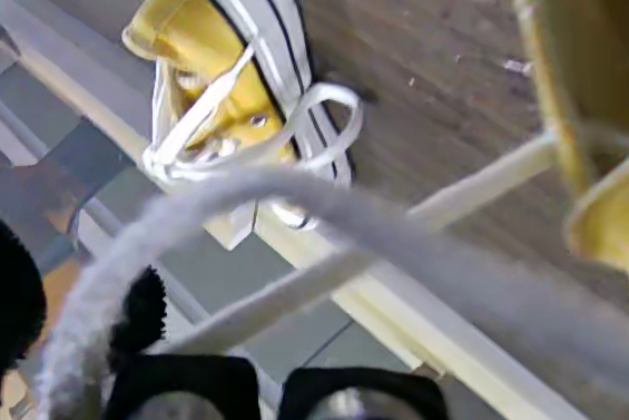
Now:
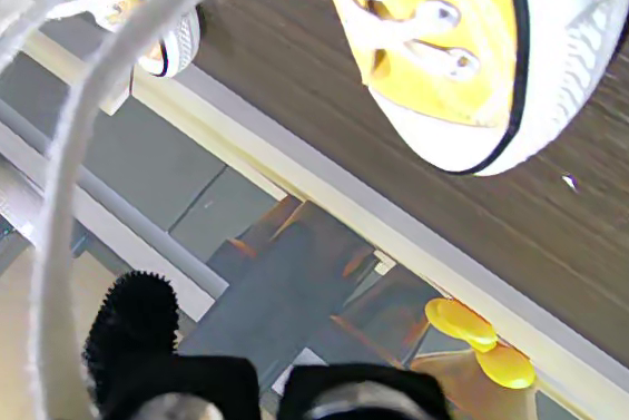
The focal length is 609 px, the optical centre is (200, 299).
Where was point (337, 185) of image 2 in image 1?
[487, 365]
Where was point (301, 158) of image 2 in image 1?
[443, 327]
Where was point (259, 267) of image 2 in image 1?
out of view
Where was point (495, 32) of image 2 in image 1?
out of view
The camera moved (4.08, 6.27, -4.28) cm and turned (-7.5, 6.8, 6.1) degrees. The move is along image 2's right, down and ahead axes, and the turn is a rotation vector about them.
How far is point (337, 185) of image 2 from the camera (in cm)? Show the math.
In image 1: (487, 365)
Lens distortion: small
With the camera's turn undone = (487, 365) rotated by (7.5, -6.8, -6.1) degrees = (403, 258)
Shift in y = 258 − 185 = 73 px
Pixels from centre = 258 − 299 = -41 px
Depth = (focal length × move down − pixels from centre × move ahead) / shift = (609 × 6.27 − (-41) × (-4.28)) / 73 = (3818.43 − 175.48) / 73 = 3642.95 / 73 = 49.9 cm
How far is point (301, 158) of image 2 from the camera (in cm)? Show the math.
In image 1: (443, 327)
Lens distortion: small
With the camera's turn undone = (443, 327) rotated by (7.5, -6.8, -6.1) degrees = (361, 226)
Shift in y = 226 − 158 = 68 px
Pixels from centre = 226 − 299 = -73 px
Depth = (focal length × move down − pixels from centre × move ahead) / shift = (609 × 6.27 − (-73) × (-4.28)) / 68 = (3818.43 − 312.44) / 68 = 3505.99 / 68 = 51.6 cm
